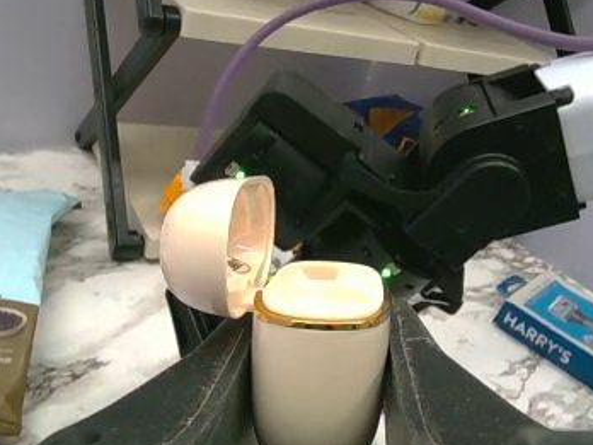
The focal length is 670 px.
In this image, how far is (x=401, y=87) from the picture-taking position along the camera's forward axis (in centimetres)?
97.3

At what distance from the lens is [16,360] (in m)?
0.434

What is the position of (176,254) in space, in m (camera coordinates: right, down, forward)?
(-0.020, 0.006, 0.116)

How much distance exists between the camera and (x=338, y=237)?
32.9 cm

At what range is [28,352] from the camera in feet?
1.451

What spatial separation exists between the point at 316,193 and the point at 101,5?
43.4 centimetres

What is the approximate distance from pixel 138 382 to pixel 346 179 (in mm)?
270

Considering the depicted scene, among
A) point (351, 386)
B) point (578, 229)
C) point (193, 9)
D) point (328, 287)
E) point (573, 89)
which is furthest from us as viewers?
point (578, 229)

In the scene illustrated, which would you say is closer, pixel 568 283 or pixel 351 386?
pixel 351 386

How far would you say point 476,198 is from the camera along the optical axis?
0.282 meters

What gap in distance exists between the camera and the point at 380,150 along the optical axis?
1.078ft

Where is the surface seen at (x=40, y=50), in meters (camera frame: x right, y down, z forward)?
(-0.260, -0.175, 0.703)

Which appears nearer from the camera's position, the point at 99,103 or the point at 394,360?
the point at 394,360

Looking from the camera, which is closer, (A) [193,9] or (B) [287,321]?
(B) [287,321]

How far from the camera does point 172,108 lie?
0.822 meters

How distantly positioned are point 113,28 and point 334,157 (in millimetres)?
462

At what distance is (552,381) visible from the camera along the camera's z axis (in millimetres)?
611

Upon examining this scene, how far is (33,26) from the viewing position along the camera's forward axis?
68.8 cm

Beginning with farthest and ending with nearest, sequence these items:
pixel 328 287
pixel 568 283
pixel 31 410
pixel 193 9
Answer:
pixel 568 283 > pixel 193 9 > pixel 31 410 > pixel 328 287

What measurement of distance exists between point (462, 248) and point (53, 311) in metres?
0.363

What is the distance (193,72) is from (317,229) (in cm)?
54.5

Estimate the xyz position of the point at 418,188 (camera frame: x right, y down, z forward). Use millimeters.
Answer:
(57, -16, 308)

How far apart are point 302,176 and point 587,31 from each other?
2.109 ft
